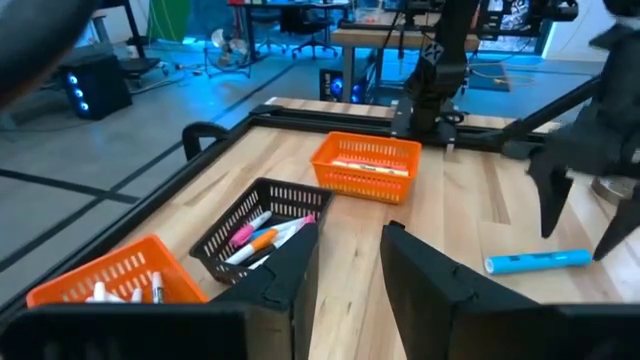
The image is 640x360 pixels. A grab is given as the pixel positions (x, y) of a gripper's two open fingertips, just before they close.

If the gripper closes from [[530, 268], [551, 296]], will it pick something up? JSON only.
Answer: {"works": false, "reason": "finger_hits_object"}

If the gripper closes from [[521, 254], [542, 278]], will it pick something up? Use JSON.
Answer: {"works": true}

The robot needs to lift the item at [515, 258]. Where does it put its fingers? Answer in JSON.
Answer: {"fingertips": [[534, 249], [561, 279]]}

